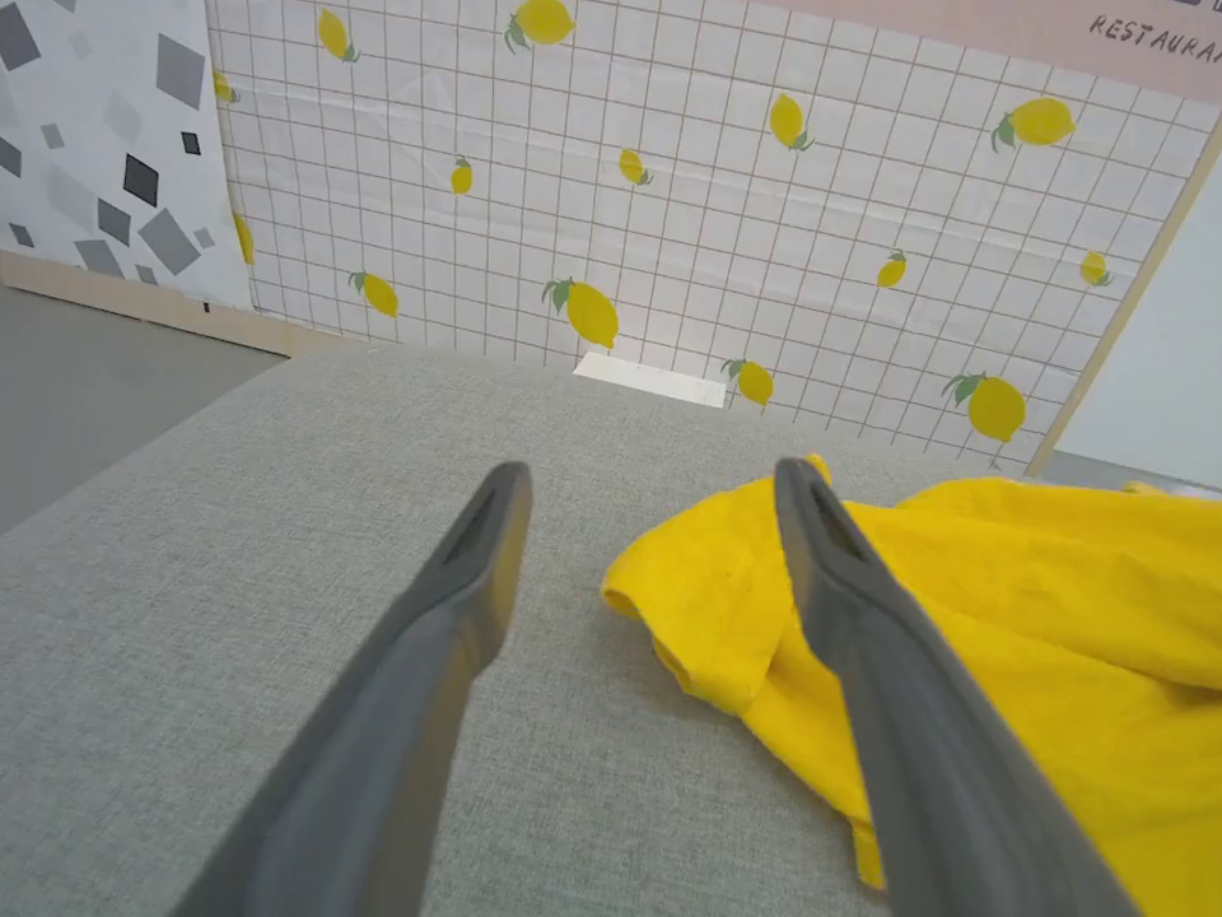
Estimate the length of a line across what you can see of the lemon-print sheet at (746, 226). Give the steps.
Real size ≈ 123.5 cm
Opposite edges: (232, 196), (1148, 250)
Size in pixels = √((1148 − 232)² + (250 − 196)²) = 918 px
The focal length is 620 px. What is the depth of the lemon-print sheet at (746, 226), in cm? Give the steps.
Distance = focal length × real size ÷ size in pixels = 620 × 123.5 ÷ 918 = 83.4 cm
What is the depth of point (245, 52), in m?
0.798
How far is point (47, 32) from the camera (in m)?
0.823
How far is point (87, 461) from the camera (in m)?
0.797
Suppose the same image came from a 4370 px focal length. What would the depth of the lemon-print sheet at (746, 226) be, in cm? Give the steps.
Distance = focal length × real size ÷ size in pixels = 4370 × 123.5 ÷ 918 = 587.9 cm
